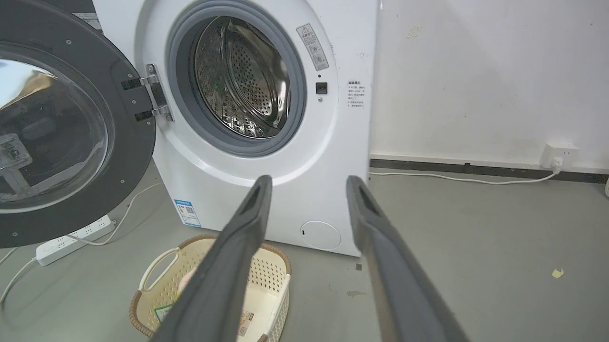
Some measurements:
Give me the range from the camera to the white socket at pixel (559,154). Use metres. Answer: 0.794 m
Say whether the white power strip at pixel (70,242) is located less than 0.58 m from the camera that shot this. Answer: Nope
